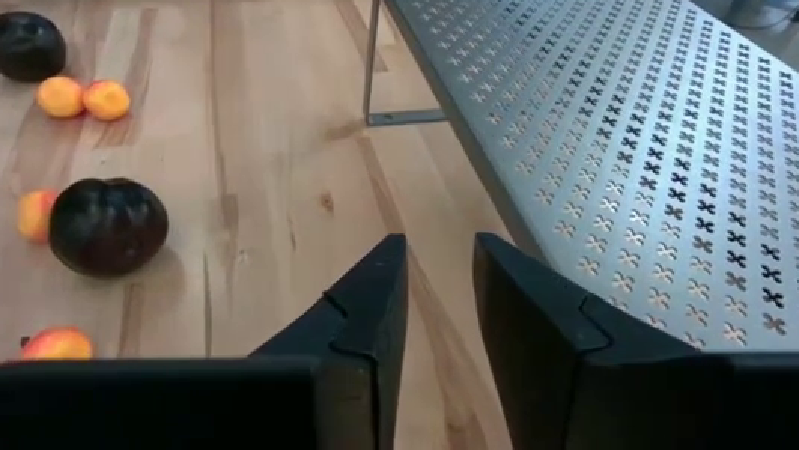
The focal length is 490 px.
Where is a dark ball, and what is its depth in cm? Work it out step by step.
Pixel: (23, 42)
Endpoints: (23, 12), (23, 82)
Apparent span = 82 - 12 = 70 px
True span ≈ 5.7 cm
Depth = focal length × true span / apparent span = 490 × 5.7 / 70 = 39.9 cm
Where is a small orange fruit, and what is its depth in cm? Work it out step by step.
Pixel: (107, 98)
Endpoints: (106, 80), (106, 119)
Apparent span = 119 - 80 = 39 px
True span ≈ 3.1 cm
Depth = focal length × true span / apparent span = 490 × 3.1 / 39 = 38.9 cm
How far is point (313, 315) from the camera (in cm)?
6.8
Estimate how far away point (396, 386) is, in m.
0.08
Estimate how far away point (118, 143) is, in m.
0.38
